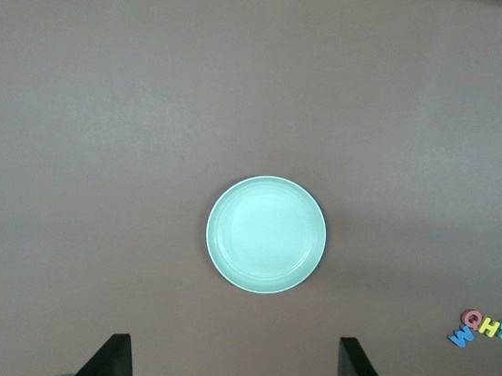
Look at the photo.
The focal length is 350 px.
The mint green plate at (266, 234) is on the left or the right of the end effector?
right
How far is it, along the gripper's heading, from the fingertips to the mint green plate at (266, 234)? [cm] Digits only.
44.8
